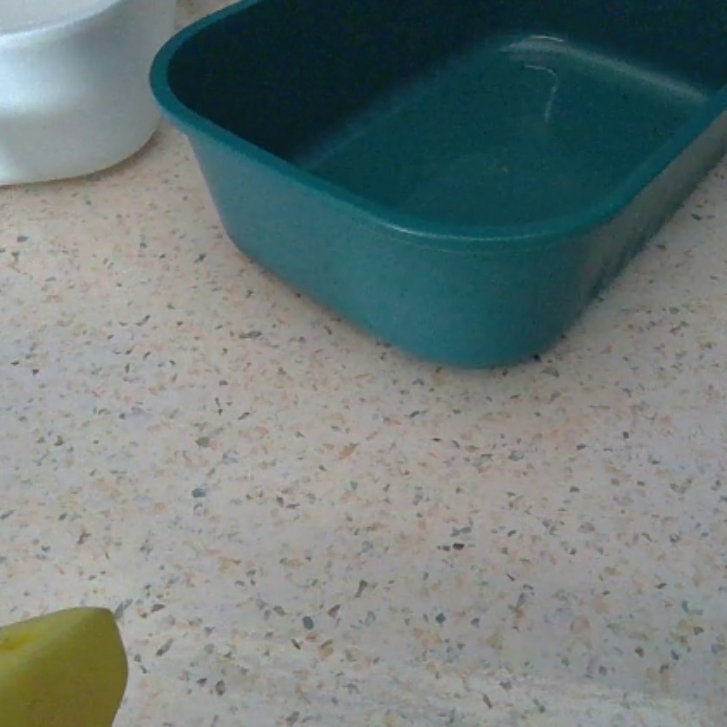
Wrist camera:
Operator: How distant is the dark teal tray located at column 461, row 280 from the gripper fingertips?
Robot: 10.4 cm.
